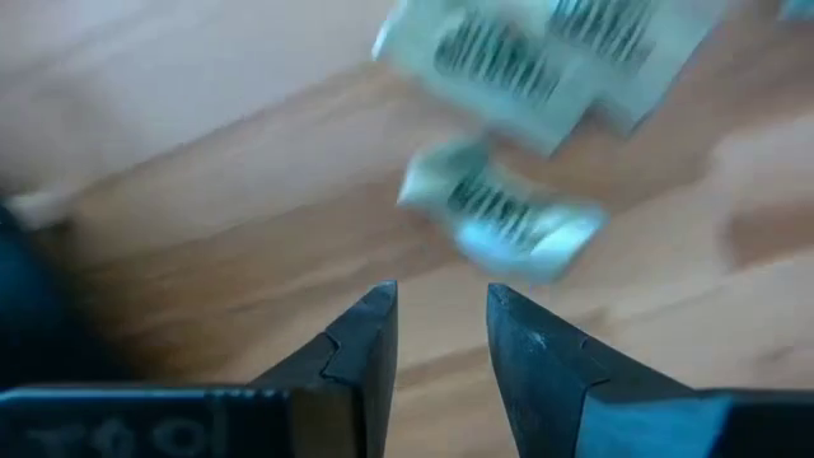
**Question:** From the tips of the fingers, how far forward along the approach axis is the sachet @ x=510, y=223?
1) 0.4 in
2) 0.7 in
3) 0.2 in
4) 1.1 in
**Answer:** 4) 1.1 in

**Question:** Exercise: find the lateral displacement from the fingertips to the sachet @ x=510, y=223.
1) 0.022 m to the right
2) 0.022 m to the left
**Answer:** 1) 0.022 m to the right

